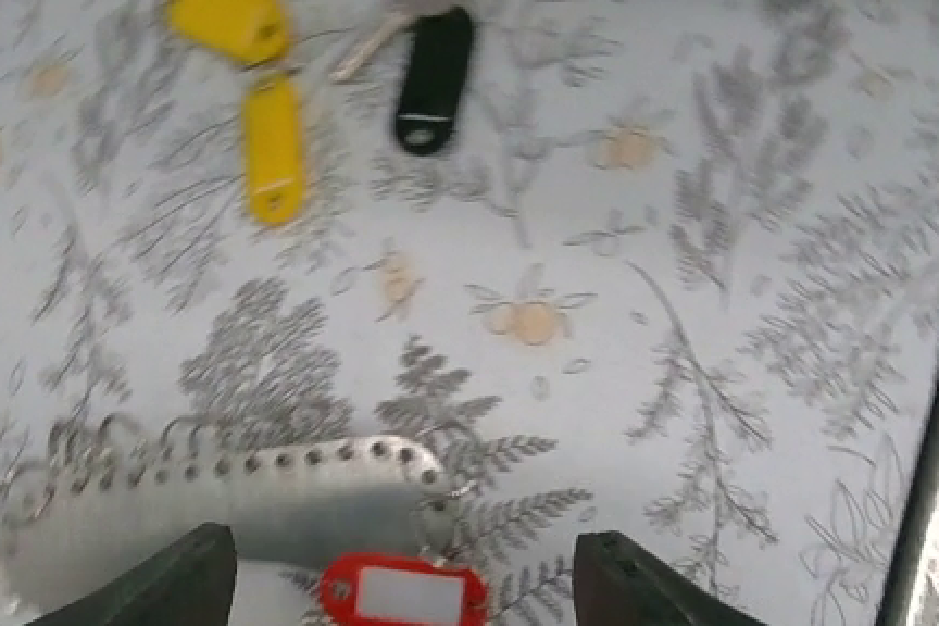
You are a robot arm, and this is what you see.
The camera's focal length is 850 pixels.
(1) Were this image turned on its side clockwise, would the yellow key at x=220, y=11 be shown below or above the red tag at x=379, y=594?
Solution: Above
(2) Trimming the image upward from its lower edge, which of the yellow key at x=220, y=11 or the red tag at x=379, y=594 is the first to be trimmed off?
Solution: The red tag
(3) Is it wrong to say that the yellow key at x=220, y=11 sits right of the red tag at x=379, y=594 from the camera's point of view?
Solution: Yes
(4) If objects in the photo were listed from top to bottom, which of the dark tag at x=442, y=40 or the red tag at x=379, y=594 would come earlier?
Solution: The dark tag
